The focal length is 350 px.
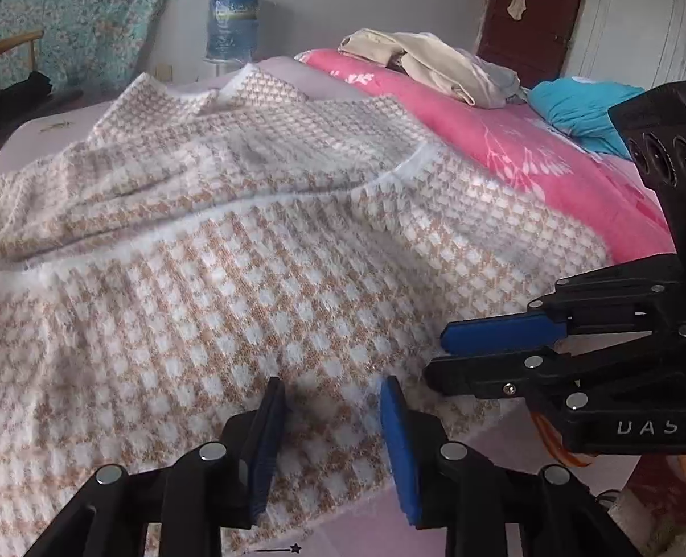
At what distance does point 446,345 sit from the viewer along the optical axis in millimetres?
161

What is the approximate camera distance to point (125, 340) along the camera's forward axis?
12.9cm

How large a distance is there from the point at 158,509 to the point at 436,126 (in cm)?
49.8

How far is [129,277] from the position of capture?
150 mm

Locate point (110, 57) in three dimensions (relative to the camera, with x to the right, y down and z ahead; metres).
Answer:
(-1.045, -1.047, 1.101)

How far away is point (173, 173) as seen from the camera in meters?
0.218

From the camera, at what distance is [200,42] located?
1.356m

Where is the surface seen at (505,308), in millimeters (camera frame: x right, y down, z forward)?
(95, 16, 188)

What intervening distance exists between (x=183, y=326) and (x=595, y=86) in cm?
89.8

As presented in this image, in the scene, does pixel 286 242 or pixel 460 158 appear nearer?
pixel 286 242

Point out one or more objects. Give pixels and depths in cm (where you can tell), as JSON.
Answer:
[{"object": "blue water bottle", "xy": [233, 21]}, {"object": "blue garment", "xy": [582, 106], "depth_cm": 59.0}, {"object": "large fuzzy tan-and-white checked sweater", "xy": [194, 292], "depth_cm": 14.7}, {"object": "pink floral quilt", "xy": [530, 149], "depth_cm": 39.0}]

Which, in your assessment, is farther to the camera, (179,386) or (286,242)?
(286,242)

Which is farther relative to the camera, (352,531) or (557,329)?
(557,329)

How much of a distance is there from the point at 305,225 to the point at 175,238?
70 millimetres

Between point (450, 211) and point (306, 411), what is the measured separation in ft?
0.607

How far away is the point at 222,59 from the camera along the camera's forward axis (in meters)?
1.356

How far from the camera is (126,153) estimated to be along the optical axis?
24.1cm

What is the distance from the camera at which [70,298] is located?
136 millimetres
